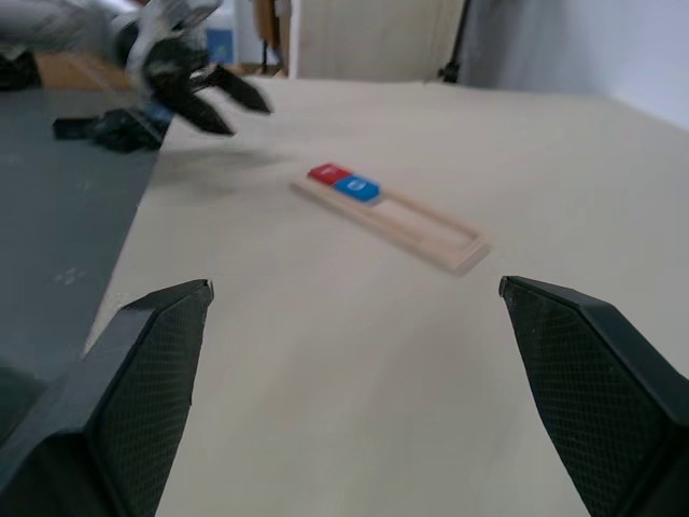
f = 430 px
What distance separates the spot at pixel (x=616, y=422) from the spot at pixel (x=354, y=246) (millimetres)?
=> Best guess: 255mm.
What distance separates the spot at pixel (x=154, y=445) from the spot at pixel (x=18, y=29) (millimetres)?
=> Best guess: 419mm.
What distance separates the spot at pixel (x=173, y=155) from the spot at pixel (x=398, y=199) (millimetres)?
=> Best guess: 232mm.
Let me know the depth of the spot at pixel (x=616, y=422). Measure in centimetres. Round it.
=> 6cm from the camera.
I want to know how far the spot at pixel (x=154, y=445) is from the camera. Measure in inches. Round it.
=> The spot at pixel (x=154, y=445) sits about 3in away.
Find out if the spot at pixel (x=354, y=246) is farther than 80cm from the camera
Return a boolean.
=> false
